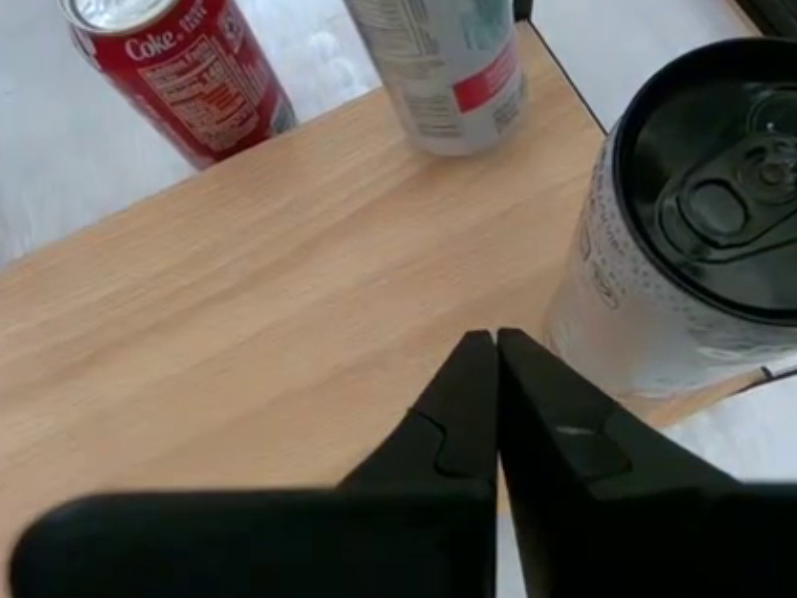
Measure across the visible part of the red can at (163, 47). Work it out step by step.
Physical size ≈ 5.8 cm
Opposite edges: (109, 79), (235, 6)
Size in the image = √((235 − 109)² + (79 − 6)²) = 146 px
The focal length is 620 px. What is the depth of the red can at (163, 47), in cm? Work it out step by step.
Depth = focal length × physical size ÷ size in the image = 620 × 5.8 ÷ 146 = 24.6 cm
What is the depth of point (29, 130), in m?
0.364
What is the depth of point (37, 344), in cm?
27.5
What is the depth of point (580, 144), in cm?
28.2
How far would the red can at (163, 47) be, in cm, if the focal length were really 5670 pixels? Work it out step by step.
Depth = focal length × physical size ÷ size in the image = 5670 × 5.8 ÷ 146 = 225.2 cm
